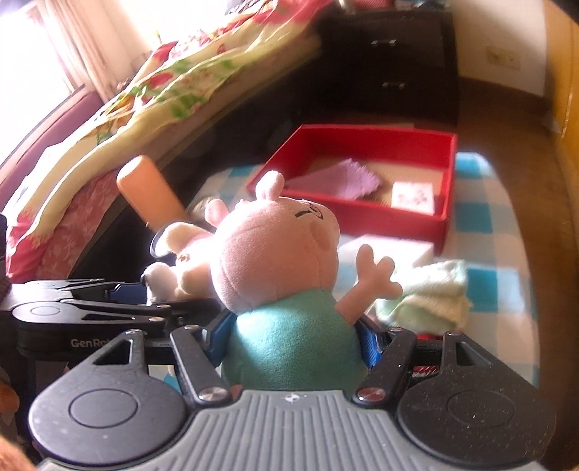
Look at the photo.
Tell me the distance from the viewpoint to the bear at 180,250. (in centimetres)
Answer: 19.2 centimetres
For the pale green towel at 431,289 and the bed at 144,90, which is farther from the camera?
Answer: the bed
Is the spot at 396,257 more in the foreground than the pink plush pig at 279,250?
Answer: no
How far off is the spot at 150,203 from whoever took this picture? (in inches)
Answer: 13.0 inches
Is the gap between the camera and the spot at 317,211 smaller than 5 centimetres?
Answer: no
